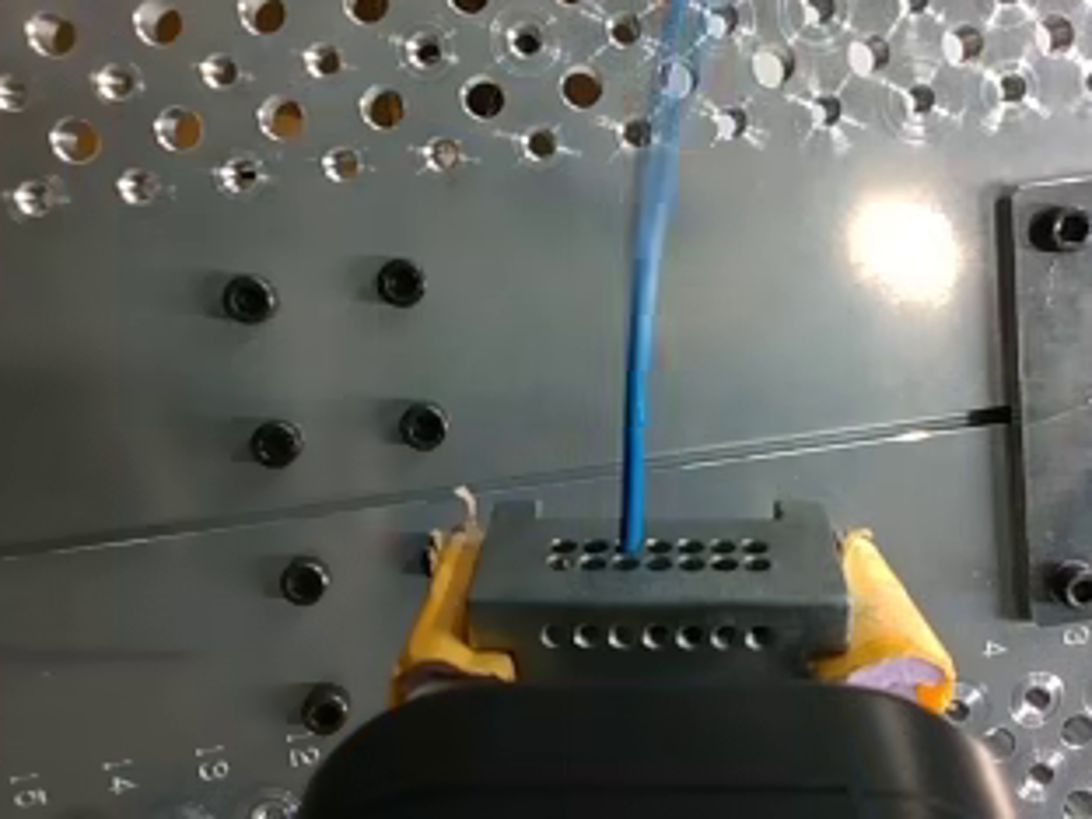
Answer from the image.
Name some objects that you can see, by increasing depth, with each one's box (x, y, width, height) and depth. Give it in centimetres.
- black bolt: [220, 276, 60, 50], 21.4 cm
- black bolt: [374, 259, 53, 49], 21.8 cm
- black bolt: [248, 420, 56, 49], 22.1 cm
- black bolt: [399, 402, 53, 50], 22.4 cm
- black bolt: [280, 556, 52, 50], 22.8 cm
- black bolt: [301, 682, 49, 53], 23.4 cm

